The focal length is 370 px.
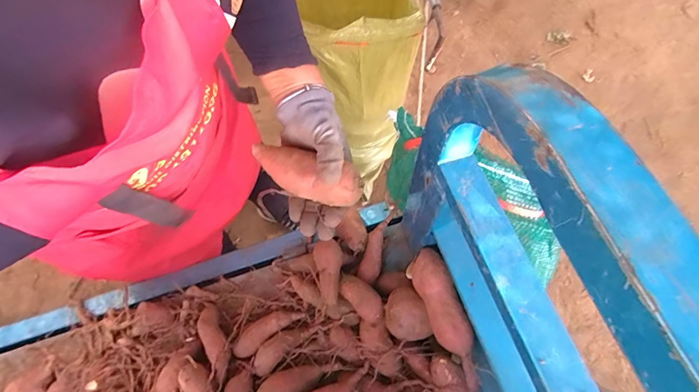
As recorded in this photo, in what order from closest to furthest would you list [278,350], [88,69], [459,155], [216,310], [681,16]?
[88,69] < [459,155] < [278,350] < [216,310] < [681,16]

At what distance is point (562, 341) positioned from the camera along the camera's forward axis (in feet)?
0.99

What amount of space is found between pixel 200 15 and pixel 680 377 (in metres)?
0.34

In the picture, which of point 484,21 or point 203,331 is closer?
point 203,331

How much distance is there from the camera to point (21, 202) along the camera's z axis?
0.739 feet

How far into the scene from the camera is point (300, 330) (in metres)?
0.57

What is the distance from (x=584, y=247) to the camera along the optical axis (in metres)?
0.19

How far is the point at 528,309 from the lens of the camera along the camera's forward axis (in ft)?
1.02

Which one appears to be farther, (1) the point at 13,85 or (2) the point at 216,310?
(2) the point at 216,310

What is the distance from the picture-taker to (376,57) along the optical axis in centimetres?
84.7

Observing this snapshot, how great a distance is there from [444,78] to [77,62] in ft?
5.60

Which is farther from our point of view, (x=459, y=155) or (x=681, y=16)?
(x=681, y=16)

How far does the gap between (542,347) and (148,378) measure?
1.835ft

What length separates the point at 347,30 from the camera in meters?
0.77

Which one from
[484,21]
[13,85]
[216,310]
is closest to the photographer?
[13,85]

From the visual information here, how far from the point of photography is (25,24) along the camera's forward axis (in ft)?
0.56

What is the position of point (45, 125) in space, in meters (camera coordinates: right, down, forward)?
(-0.164, -0.038, 0.201)

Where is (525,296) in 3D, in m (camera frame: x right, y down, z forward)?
(0.148, 0.085, 0.314)

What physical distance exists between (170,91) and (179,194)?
0.810ft

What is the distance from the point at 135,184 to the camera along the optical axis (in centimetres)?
34.9

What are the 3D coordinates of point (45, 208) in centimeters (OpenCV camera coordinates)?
(-19.7, 0.8, 24.1)

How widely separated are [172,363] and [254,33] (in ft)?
1.59

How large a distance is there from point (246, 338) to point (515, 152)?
500mm
